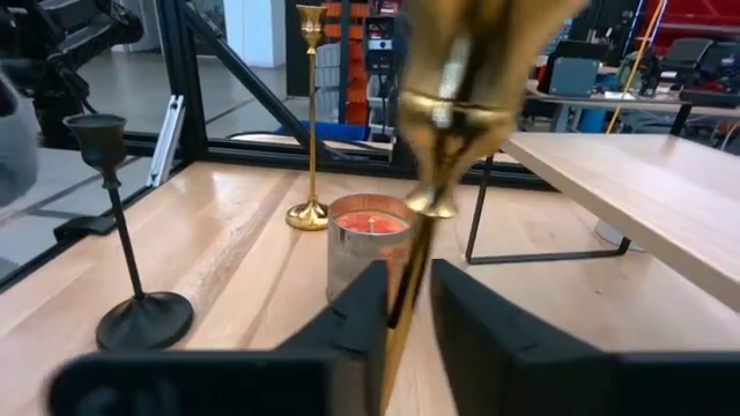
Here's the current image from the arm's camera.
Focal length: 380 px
Relative to the camera, point (236, 395) sits at a depth of 36 millimetres.
Point (204, 126) lies at roughly 616 millimetres from the camera.
The depth of point (517, 294) is 371 millimetres.
Looking at point (553, 310) and point (481, 313), what sits nearer the lens is point (481, 313).
